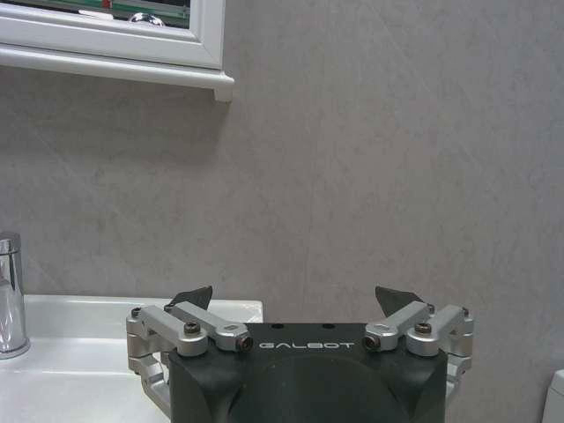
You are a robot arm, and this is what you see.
Kindly provide the distance between the point at x=420, y=269 and the point at x=142, y=178. Answer in m. Round it. Leave out the unit.

0.57

What's the z-distance of the point at x=229, y=171 from the camera? Answer in m. Round it. Leave out the unit.

0.62

Depth estimate for the point at x=198, y=125, please. Answer in m. Round it. Leave out the unit.

0.60

i need the depth for the point at x=176, y=212
Answer in m. Round it. Leave out the unit.

0.62

